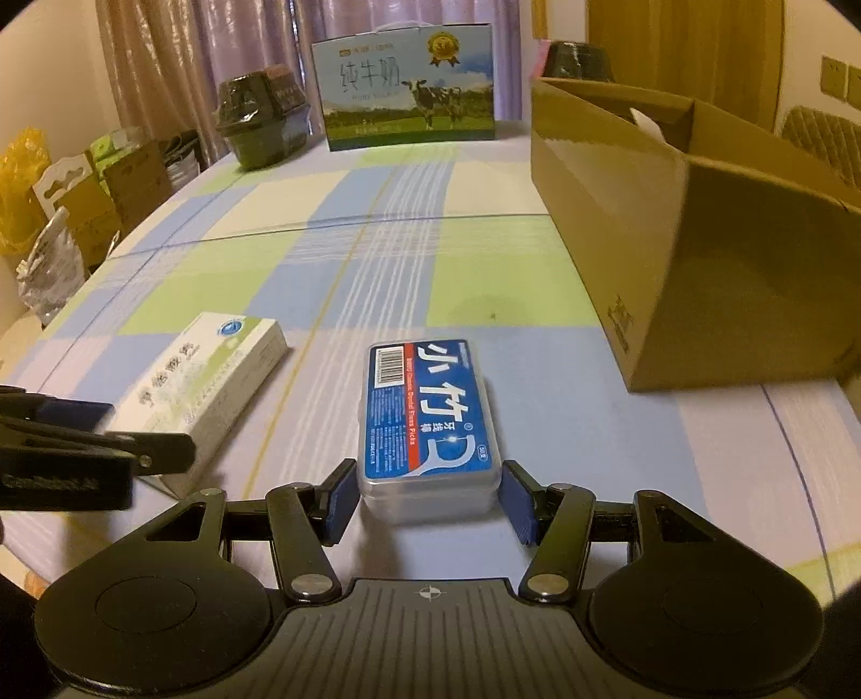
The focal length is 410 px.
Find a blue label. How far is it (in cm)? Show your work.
Location: (425, 421)
Edges: (366, 413), (480, 403)
Size in the image = sqrt((480 - 366)^2 + (413 - 403)^2) = 114 px
Real size ≈ 4.2 cm
Distance from the camera = focal length * real size / size in the image = 410 * 4.2 / 114 = 15.1 cm
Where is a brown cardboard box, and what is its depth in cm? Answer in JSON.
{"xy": [715, 251], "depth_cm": 13.3}
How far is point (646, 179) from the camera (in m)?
0.146
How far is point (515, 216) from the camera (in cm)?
35.7
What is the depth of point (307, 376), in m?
0.230
